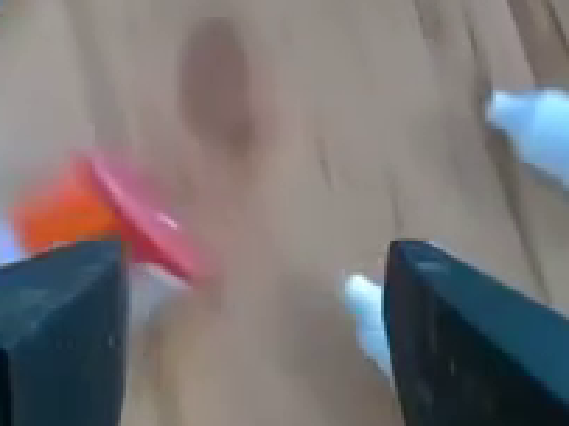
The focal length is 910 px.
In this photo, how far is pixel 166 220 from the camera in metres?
0.200

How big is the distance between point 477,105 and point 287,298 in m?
0.057

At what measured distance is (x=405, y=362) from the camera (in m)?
0.102

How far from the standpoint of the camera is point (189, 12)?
0.207 m

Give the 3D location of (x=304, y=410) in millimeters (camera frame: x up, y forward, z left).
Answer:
(-40, 192, -3)

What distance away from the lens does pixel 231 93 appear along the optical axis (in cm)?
20.3

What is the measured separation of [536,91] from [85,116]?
0.100 m

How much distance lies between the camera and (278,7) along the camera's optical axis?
20.3cm

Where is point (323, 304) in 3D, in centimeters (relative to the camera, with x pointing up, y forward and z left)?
(-1.9, 19.4, -0.8)

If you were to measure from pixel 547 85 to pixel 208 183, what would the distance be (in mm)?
74

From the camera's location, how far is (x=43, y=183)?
20.9cm

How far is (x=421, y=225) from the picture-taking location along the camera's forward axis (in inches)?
7.57

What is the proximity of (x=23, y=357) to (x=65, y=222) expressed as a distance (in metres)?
0.126

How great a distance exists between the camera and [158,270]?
19.8 centimetres

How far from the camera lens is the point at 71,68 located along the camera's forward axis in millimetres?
211

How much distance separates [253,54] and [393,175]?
41 mm

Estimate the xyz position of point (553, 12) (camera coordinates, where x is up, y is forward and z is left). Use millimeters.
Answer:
(42, 192, -55)
